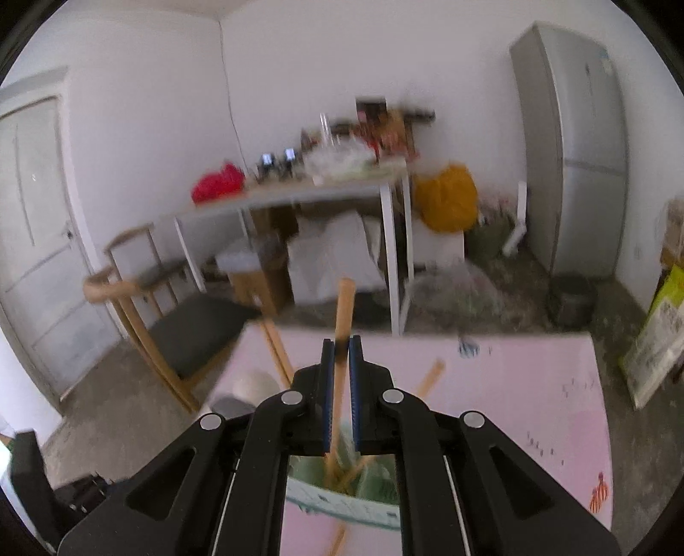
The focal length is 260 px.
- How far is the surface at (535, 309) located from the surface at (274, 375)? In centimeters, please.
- 134.2 cm
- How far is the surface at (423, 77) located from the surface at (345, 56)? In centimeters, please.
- 63.7 cm
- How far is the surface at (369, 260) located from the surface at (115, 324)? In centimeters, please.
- 189.0 cm
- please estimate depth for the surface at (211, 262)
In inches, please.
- 75.7 in
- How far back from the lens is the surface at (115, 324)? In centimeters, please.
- 141.6 cm
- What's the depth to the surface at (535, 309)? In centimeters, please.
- 111.0 cm
